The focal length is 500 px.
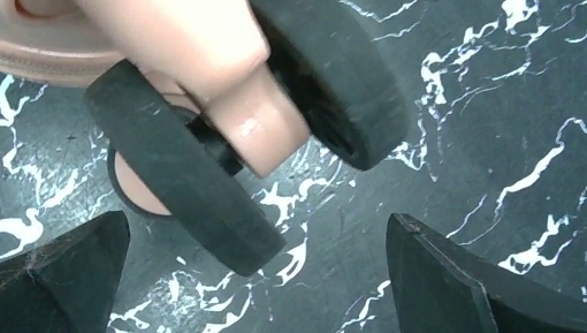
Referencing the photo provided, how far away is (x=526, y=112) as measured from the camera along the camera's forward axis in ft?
1.051

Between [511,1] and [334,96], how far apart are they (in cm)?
27.2

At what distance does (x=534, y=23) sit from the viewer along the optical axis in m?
0.317

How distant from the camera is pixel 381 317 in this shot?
310 mm

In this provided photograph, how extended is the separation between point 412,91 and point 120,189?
0.180m

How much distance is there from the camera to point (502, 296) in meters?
0.083

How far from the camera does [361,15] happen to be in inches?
11.54

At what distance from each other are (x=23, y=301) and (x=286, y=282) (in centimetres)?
21.7

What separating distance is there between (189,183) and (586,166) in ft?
1.065

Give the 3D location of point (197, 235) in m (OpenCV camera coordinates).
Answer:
(-0.017, 0.012, 0.089)

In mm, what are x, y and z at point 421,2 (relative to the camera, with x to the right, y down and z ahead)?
(77, -98, 301)

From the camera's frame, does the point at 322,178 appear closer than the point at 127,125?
No

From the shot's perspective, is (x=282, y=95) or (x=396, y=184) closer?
(x=282, y=95)

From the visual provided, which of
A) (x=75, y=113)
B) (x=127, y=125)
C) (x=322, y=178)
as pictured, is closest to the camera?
(x=127, y=125)

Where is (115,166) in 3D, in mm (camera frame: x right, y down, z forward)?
(-93, 0, 259)

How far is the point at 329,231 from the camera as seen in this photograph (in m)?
0.299

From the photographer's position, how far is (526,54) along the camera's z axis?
31.7cm

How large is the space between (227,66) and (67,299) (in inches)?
2.52

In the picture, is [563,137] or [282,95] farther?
[563,137]

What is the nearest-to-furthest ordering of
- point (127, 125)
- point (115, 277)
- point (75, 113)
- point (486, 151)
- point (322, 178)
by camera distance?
point (127, 125) → point (115, 277) → point (75, 113) → point (322, 178) → point (486, 151)

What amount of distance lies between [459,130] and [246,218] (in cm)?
25.0

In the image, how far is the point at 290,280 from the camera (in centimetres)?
29.6

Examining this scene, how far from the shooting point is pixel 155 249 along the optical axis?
278 millimetres
